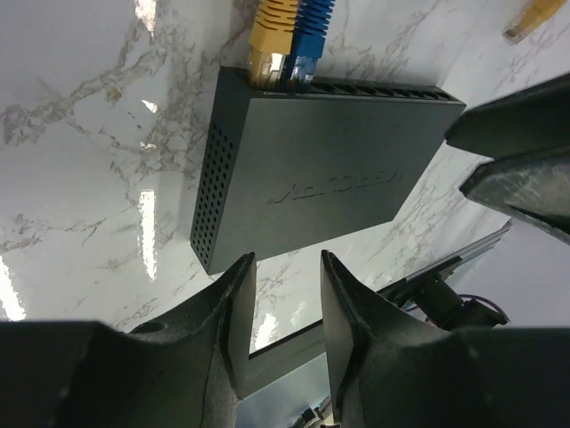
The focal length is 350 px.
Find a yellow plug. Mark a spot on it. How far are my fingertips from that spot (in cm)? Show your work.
Where the fingertips would meet: pixel (286, 259), depth ≈ 14.9 cm
Yellow plug: pixel (272, 31), depth ≈ 12.0 cm
Ahead = object depth − fingertip depth = 12.0 − 14.9 = -2.9 cm
Right of the fingertips ≈ -0.5 cm
Down from the fingertips ≈ -8.2 cm
Straight-line distance = √(ahead² + right² + down²) = √((-2.9)² + (-0.5)² + (-8.2)²) = 8.7 cm
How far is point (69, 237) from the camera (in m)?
0.15
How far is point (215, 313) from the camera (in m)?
0.08
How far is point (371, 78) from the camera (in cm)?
18.9
